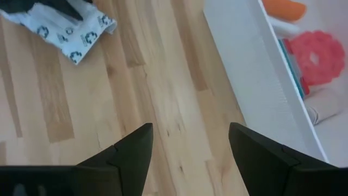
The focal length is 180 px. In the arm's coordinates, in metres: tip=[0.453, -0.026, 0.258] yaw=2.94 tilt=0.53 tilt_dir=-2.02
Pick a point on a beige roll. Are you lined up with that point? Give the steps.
Beige roll: at (326, 103)
Where the gripper would land: (161, 127)
Offset right in the picture ≈ 0.352 m
Offset up in the picture ≈ 0.049 m
Picture right, in the arm's axes = (cos(yaw), sin(yaw)) = (cos(2.94), sin(2.94)) = (-0.980, 0.200)
Picture up, in the arm's axes = (-sin(yaw), cos(yaw)) = (-0.200, -0.980)
Move = offset right · picture right + offset up · picture up = 0.352 · (-0.980, 0.200) + 0.049 · (-0.200, -0.980) = (-0.355, 0.022) m
Goal = tip + move = (0.453, -0.026) + (-0.355, 0.022) = (0.098, -0.004) m
Length of the move = √((-0.355)² + 0.022²) = 0.356 m
Lined up (within 0.02 m)? 0.356 ≥ 0.02, so no
